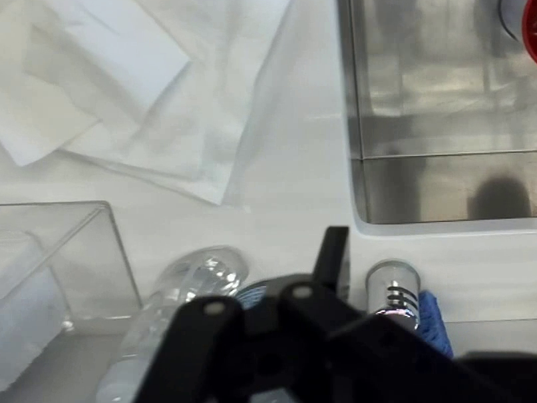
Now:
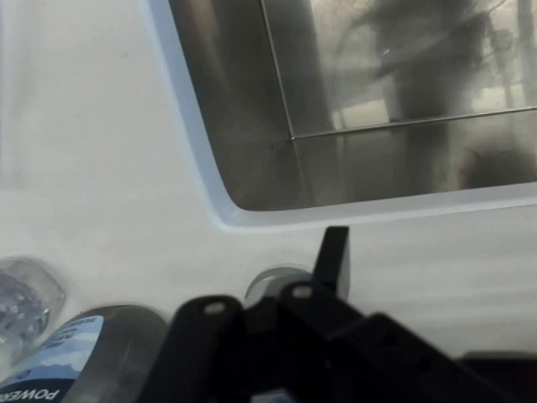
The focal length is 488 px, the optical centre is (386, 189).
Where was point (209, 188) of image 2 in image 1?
[354, 211]
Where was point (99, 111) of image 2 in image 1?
[298, 164]
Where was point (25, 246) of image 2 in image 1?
[228, 240]
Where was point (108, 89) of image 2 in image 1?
[307, 153]
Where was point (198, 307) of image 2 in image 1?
on the gripper
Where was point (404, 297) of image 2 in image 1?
[463, 282]
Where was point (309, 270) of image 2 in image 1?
[407, 263]
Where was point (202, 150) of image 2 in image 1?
[352, 188]
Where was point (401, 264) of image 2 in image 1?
[465, 262]
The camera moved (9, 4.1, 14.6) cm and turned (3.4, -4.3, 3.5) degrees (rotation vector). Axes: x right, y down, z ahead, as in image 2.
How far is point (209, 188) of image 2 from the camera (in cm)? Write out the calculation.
Match in image 1: (354, 211)
Lens distortion: small
Without the rotation = (354, 211) rotated by (-3.4, 4.3, -3.5) degrees = (393, 241)
Parallax in x = 393 - 209 = 184 px
Pixels from centre = 393 - 386 = 7 px
Depth = (focal length * move right - pixels from centre * move ahead) / parallax = (488 * 9 - 7 * 14.6) / 184 = (4392 - 102.2) / 184 = 4289.8 / 184 = 23.3 cm
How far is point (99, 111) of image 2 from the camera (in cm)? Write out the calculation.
Match in image 1: (298, 164)
Lens distortion: small
Without the rotation = (298, 164) rotated by (-3.4, 4.3, -3.5) degrees = (335, 197)
Parallax in x = 335 - 99 = 236 px
Pixels from centre = 335 - 386 = -51 px
Depth = (focal length * move right - pixels from centre * move ahead) / parallax = (488 * 9 - (-51) * 14.6) / 236 = (4392 - (-744.6)) / 236 = 5136.6 / 236 = 21.8 cm
